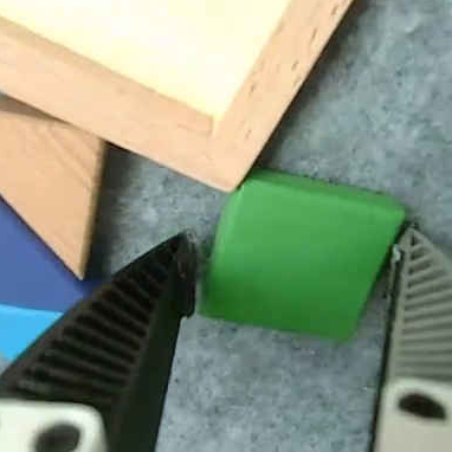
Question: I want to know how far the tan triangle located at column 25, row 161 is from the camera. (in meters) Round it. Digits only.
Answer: 0.10

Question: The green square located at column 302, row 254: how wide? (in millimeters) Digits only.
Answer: 35

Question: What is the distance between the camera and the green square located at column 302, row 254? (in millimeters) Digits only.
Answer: 111

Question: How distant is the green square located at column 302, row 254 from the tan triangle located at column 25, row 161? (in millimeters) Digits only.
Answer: 58

